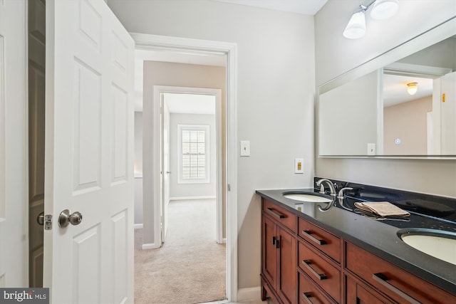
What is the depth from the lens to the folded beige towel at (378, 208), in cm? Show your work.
Edge pixels: (354, 203), (410, 214)
True span across the line of sight ≈ 29.3 cm
Span in the image = √((410 − 354)² + (214 − 203)²) = 57 px
Focal length ≈ 210 px
Distance from the camera = focal length × true span / span in the image = 210 × 29.3 / 57 = 107.9 cm
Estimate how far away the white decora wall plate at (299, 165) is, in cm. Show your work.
Edge pixels: (299, 158), (299, 173)
True span across the line of sight ≈ 14.0 cm
Span in the image = 173 − 158 = 15 px
Distance from the camera = focal length × true span / span in the image = 210 × 14.0 / 15 = 196.0 cm
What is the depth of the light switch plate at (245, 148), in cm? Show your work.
Edge pixels: (245, 140), (245, 156)
True span across the line of sight ≈ 13.9 cm
Span in the image = 156 − 140 = 16 px
Distance from the camera = focal length × true span / span in the image = 210 × 13.9 / 16 = 182.4 cm
